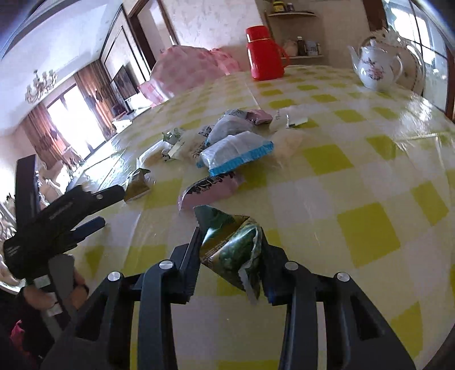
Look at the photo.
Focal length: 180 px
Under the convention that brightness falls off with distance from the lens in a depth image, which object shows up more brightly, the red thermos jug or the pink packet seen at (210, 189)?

the pink packet

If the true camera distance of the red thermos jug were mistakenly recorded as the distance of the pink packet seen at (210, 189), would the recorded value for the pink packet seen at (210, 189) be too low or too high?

too high

